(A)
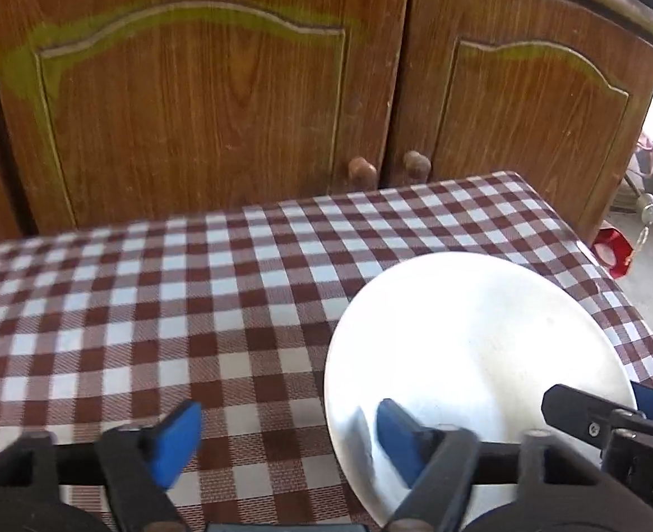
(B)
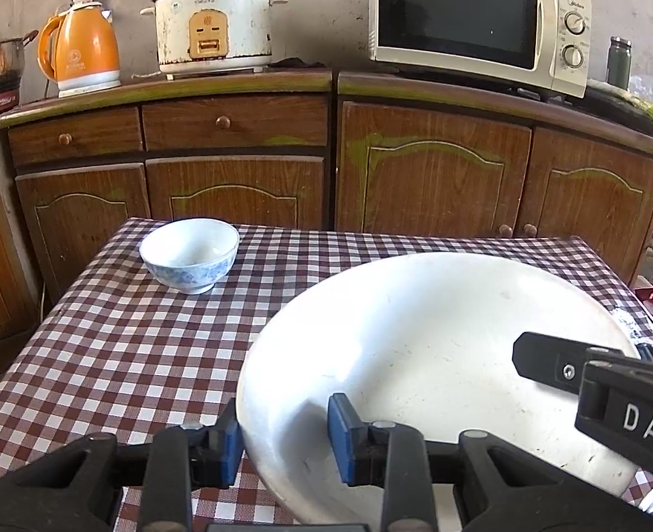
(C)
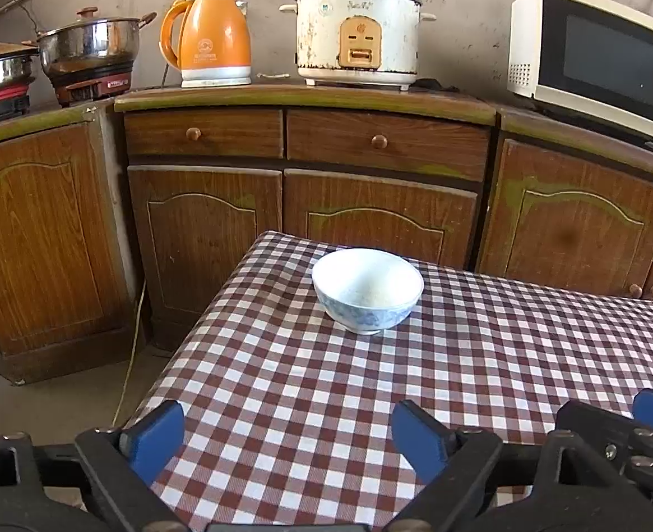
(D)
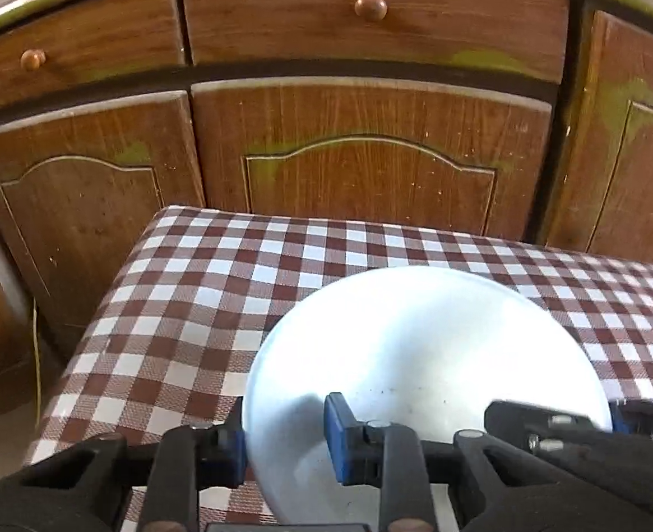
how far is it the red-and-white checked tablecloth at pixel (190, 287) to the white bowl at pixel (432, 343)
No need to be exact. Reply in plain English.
The direct distance between the red-and-white checked tablecloth at pixel (190, 287) and the white bowl at pixel (432, 343) works out to 7in.

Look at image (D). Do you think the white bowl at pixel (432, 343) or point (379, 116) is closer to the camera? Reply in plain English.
Between the white bowl at pixel (432, 343) and point (379, 116), the one more in the foreground is the white bowl at pixel (432, 343).

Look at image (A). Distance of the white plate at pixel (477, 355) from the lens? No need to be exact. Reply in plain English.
The white plate at pixel (477, 355) appears at a camera distance of 7in.

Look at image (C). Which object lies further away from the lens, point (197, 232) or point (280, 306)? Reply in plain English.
Ranking point (197, 232) and point (280, 306) by depth, the farther comes out as point (197, 232).

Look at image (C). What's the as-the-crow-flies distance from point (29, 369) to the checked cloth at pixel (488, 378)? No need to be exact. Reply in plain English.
From point (29, 369) to the checked cloth at pixel (488, 378) it is 44in.

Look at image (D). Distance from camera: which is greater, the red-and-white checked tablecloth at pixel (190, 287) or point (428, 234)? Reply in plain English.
Comparing the red-and-white checked tablecloth at pixel (190, 287) with point (428, 234), the object at greater depth is point (428, 234).

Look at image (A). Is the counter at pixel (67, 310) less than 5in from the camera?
nope

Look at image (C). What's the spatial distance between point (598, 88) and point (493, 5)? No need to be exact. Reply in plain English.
The vector from point (598, 88) to point (493, 5) has a length of 19in.

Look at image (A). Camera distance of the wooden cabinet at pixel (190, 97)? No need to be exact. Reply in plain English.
The depth of the wooden cabinet at pixel (190, 97) is 13in.

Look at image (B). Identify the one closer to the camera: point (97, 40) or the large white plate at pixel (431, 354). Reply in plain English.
Of the two, point (97, 40) and the large white plate at pixel (431, 354), the one nearest the camera is the large white plate at pixel (431, 354).

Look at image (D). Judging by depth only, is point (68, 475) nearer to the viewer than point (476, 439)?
yep

